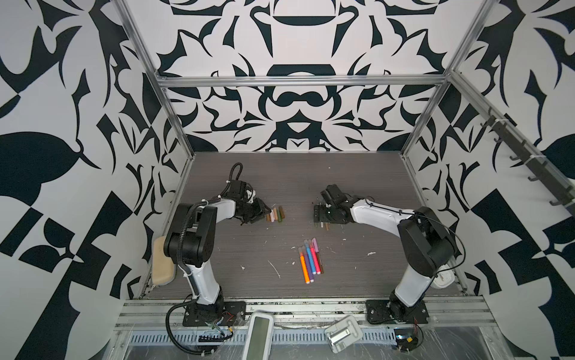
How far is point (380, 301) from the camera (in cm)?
76.7
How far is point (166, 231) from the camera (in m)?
0.515
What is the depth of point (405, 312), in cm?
65.4
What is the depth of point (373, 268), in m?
0.840
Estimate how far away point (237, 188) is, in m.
0.819
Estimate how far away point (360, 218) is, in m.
0.656
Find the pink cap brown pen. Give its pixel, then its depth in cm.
(316, 246), 89.3 cm
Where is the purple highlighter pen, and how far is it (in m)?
(307, 262), 0.851 m
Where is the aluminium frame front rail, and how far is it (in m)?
(286, 313), 0.763 m
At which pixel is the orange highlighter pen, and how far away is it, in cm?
(304, 270), 83.6 cm
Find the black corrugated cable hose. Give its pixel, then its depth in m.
(193, 297), 0.619 m
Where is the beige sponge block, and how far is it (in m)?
(161, 275), 0.801 m
